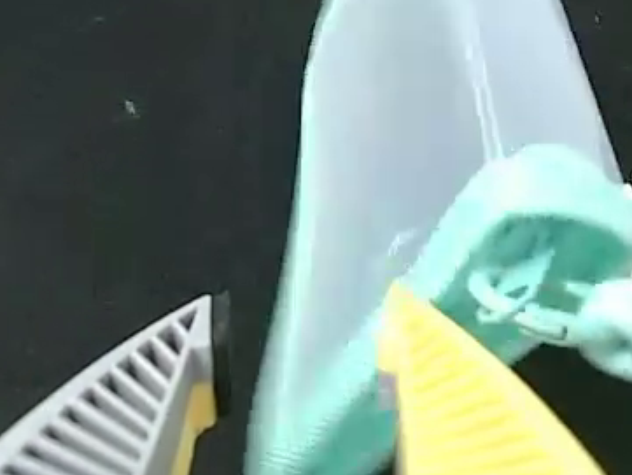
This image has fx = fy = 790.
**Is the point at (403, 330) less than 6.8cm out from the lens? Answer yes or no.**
no

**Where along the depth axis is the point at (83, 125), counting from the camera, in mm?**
The point at (83, 125) sits about 322mm away.

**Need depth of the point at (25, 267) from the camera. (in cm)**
It's about 29.0cm away.

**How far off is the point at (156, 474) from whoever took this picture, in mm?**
Looks like 93mm.

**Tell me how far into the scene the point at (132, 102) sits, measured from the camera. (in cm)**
Roughly 32.9cm.

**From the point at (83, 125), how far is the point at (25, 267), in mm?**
Around 66mm, point to point.

